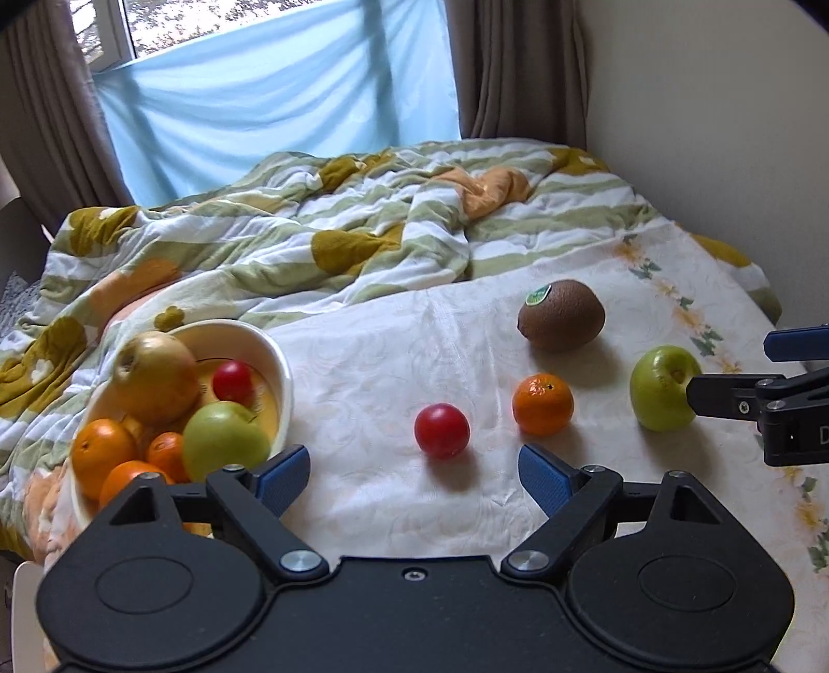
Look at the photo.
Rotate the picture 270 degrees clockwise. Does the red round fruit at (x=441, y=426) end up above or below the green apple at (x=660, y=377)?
below
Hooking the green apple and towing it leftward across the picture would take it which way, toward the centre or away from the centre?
toward the centre
